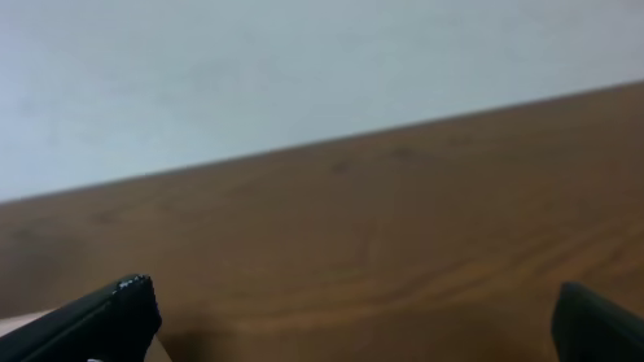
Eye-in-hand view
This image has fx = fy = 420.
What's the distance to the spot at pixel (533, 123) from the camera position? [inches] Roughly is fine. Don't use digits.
Twenty-three inches.
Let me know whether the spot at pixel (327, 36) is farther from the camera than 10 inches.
Yep.
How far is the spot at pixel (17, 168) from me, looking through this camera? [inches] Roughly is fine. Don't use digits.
Twenty-six inches.
